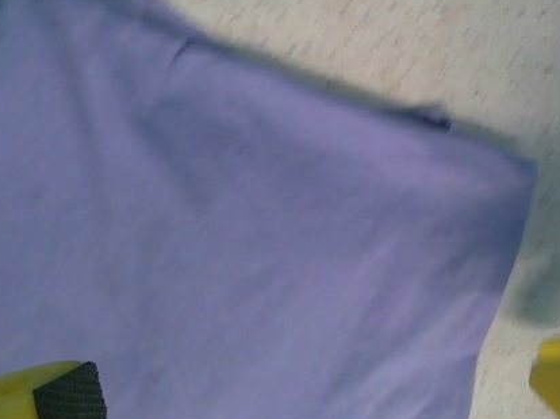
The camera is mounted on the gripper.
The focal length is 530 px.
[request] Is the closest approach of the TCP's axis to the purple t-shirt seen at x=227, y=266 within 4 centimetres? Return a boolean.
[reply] false
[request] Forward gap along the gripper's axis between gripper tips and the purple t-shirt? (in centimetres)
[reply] 15.3 centimetres.
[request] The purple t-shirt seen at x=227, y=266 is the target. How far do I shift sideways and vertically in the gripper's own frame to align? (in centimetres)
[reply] 6.5 centimetres left, then 7.9 centimetres down.
